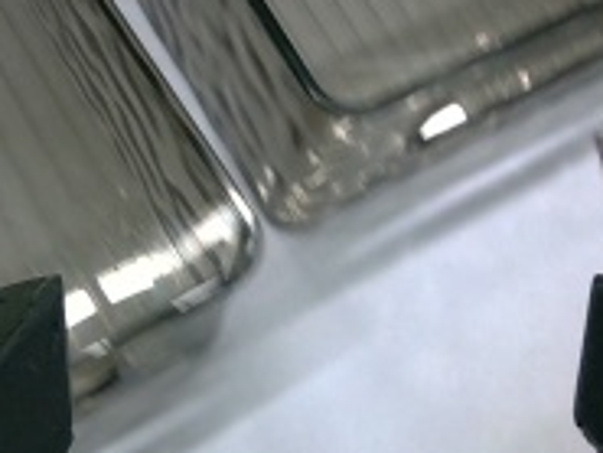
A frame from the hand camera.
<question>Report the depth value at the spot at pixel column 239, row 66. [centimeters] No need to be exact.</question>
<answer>18</answer>
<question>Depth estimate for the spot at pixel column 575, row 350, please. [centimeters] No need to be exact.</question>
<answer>23</answer>
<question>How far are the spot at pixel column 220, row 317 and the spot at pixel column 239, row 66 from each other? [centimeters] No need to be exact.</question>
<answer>7</answer>
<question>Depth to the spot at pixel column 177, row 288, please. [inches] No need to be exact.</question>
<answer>8</answer>
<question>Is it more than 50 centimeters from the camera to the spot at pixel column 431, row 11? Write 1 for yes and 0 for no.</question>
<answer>0</answer>
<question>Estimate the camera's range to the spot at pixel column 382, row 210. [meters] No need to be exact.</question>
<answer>0.23</answer>
